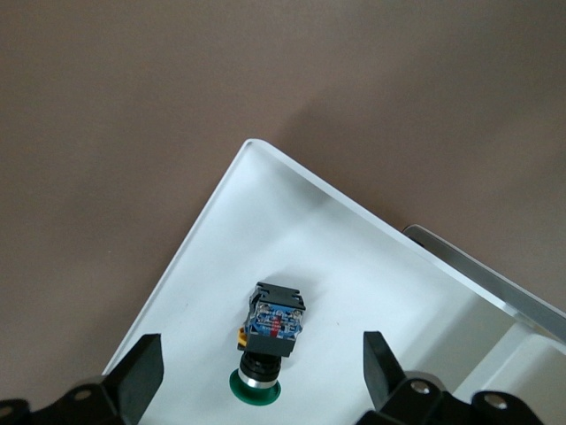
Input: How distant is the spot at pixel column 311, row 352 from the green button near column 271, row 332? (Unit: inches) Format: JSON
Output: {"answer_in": 2.5}
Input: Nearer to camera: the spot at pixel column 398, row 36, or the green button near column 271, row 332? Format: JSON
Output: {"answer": "green button near column 271, row 332"}
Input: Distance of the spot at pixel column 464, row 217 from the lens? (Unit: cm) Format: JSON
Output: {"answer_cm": 34.8}
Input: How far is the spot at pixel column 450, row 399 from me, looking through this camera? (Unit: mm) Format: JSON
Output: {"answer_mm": 103}
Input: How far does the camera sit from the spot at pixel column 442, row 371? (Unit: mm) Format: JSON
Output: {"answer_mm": 253}
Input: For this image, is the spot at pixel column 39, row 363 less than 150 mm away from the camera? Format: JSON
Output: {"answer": false}
